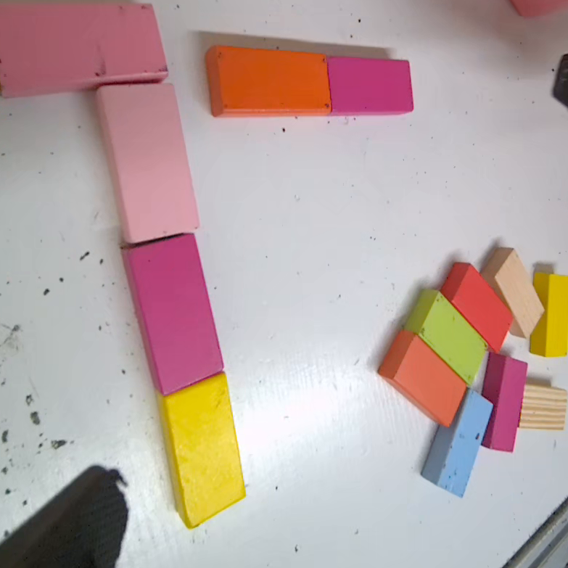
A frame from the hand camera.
### How much is the width of the yellow block seen at (198, 420), in centimetres? Just the number.
3

### Depth to the pale pink block seen at (63, 48), please. I need it in centimetres. Just the number.
19

### Let me know the length of the yellow block seen at (198, 420). I need it in centimetres. Just the number.
6

### Depth to the yellow block seen at (198, 420), please. I need it in centimetres. Just the number.
22

